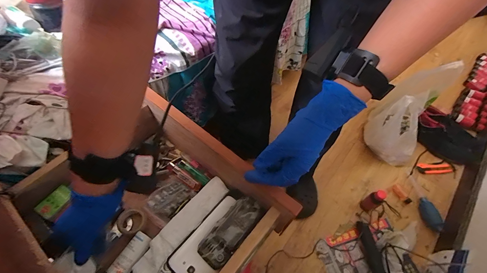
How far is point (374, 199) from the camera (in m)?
0.780
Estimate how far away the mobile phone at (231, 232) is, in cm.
39.1
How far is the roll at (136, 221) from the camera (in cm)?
44.1
